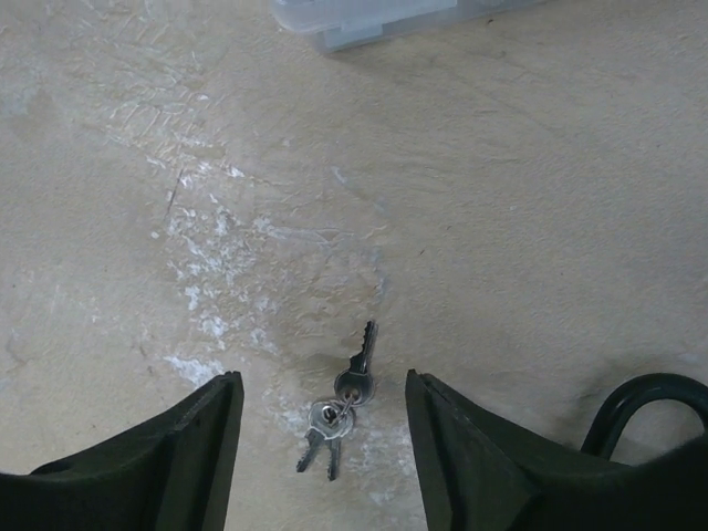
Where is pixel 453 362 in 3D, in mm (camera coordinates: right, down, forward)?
(35, 35, 173)

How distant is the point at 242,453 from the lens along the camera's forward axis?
187 mm

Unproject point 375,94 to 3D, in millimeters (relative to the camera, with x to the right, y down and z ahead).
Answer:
(7, -59, 167)

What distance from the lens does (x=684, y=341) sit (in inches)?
6.41

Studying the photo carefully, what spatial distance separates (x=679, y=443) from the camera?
166mm

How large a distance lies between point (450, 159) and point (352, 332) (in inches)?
2.76

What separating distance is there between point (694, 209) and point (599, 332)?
0.161ft

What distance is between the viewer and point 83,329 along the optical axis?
0.19m

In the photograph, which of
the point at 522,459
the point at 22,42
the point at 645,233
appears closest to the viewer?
the point at 522,459

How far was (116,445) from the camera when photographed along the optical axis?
0.275 ft

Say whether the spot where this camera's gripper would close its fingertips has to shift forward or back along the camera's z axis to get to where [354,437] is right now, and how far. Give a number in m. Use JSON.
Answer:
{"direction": "forward", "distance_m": 0.035}

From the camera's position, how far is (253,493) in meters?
0.19

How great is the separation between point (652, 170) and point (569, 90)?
0.04 meters

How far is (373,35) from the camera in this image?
0.16m

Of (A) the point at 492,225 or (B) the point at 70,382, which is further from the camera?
(B) the point at 70,382

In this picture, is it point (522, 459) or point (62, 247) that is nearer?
point (522, 459)

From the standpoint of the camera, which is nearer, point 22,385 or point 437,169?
point 437,169

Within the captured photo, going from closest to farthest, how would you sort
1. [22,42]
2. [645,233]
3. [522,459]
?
[522,459], [645,233], [22,42]

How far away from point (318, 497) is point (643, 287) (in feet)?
0.46

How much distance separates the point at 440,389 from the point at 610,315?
7.8cm

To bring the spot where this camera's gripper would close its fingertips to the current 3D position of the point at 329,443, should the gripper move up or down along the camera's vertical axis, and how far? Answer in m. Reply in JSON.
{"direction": "down", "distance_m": 0.030}

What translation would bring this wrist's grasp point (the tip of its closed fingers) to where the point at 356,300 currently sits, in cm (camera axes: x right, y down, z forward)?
(1.0, -2.5, 3.0)

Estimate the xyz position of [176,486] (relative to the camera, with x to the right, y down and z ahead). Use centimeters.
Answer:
(-3.2, 3.9, 8.3)

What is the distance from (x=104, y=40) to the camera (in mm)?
177

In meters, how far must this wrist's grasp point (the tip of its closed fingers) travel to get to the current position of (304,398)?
0.04

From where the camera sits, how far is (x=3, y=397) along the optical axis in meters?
0.20

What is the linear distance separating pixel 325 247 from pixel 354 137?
4.0 centimetres
